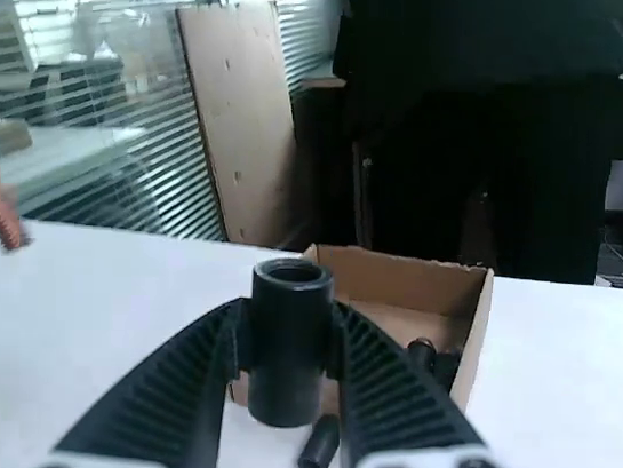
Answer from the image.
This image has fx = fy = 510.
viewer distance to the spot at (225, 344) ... 117 mm.
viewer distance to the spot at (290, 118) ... 1453 mm.
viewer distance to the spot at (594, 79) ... 718 mm.
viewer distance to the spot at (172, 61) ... 1061 mm.
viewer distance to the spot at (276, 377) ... 134 mm.
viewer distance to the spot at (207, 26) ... 1093 mm.
